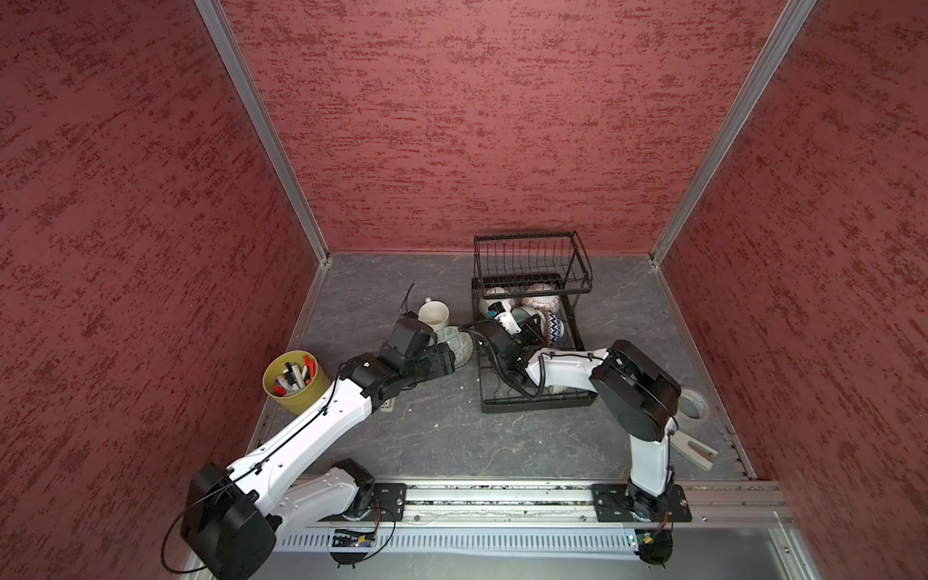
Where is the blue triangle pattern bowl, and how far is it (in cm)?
(547, 304), 102.6 cm
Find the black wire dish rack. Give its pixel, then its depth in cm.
(524, 264), 94.0 cm
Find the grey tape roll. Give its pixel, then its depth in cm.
(688, 402), 90.3 cm
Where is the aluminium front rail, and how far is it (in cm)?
(746, 503), 76.7 cm
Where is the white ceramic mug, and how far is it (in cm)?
(435, 313), 99.9 cm
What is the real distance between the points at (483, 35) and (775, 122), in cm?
68.9
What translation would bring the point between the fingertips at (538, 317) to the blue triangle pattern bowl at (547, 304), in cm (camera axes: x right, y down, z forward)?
4.5, -3.1, 10.0
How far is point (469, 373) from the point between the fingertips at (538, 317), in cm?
24.2
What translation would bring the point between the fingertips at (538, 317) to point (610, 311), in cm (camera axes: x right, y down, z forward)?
25.7, -0.7, 16.8
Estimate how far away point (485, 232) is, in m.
1.19
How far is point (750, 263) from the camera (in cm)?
85.8
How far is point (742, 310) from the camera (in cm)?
88.3
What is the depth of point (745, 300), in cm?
87.6
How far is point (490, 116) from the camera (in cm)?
88.7
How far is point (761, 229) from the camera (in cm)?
82.9
